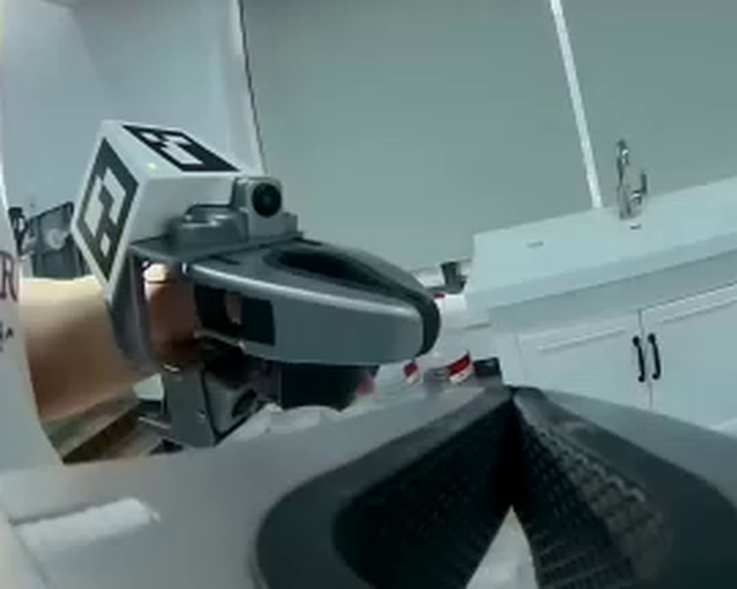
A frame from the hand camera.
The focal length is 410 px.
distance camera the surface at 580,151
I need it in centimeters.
around 177 cm
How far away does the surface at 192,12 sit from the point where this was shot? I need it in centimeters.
around 203 cm
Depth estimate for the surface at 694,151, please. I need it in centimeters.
around 156 cm
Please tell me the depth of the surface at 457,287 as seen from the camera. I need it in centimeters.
around 223 cm
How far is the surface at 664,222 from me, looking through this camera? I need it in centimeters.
around 98 cm
